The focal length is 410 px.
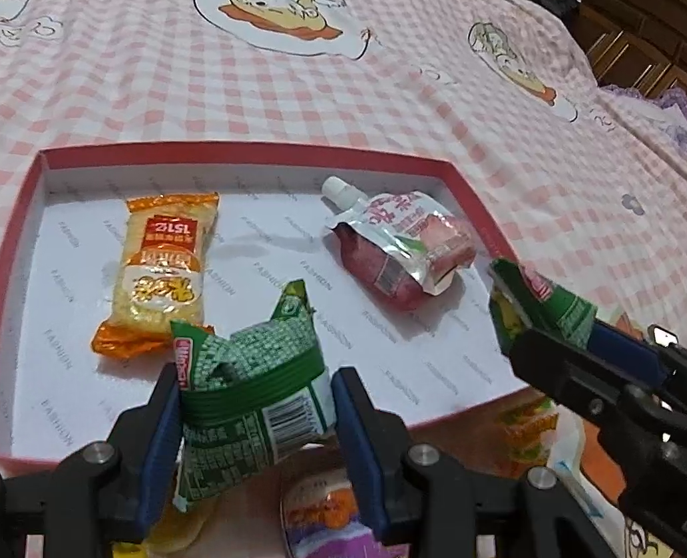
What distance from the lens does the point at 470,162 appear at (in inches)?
14.79

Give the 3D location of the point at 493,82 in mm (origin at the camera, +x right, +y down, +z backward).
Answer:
(276, -329, -617)

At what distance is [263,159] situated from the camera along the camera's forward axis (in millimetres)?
233

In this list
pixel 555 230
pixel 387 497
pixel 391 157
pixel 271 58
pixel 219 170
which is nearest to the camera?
pixel 387 497

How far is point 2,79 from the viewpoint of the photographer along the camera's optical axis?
247mm

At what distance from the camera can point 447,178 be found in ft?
0.939

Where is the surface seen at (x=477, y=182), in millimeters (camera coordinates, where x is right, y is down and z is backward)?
(124, -84, -349)

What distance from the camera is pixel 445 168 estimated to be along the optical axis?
284mm

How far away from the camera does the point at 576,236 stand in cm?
30.6

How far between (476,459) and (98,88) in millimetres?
374

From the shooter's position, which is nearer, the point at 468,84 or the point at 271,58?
the point at 271,58

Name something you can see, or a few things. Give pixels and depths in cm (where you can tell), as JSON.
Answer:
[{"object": "wooden headboard", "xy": [674, 34]}, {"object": "pink spouted pouch", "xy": [401, 242], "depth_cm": 20.6}, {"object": "orange cracker packet", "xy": [162, 268], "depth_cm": 16.1}, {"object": "pink checked bedspread", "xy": [273, 82], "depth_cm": 36.4}, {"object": "green snack packet", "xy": [255, 374], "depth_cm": 9.7}, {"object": "shallow red-rimmed box", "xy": [7, 242], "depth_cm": 13.4}]

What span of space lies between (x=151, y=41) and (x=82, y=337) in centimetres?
35.6

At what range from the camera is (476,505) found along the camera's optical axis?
0.069 meters

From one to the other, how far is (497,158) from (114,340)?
0.354 meters

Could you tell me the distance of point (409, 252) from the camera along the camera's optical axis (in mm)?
204

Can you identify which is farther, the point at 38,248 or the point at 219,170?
the point at 219,170

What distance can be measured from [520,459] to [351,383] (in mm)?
130
